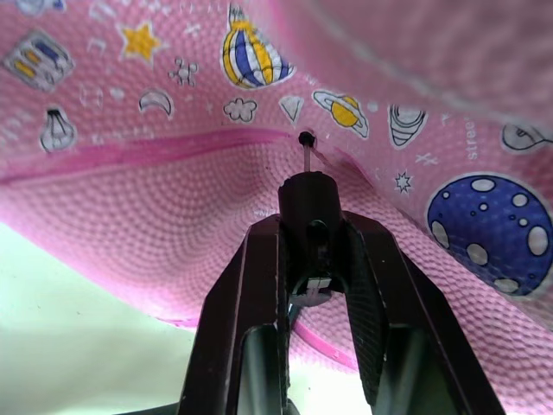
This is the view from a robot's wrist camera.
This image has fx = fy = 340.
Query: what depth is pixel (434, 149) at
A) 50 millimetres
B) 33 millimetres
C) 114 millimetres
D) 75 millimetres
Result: D
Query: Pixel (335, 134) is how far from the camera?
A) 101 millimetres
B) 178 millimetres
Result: A
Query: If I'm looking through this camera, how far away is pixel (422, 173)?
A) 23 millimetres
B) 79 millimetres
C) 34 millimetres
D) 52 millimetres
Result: B
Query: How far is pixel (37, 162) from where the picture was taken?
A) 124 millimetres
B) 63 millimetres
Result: B
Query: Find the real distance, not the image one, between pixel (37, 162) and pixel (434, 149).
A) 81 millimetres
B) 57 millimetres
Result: A
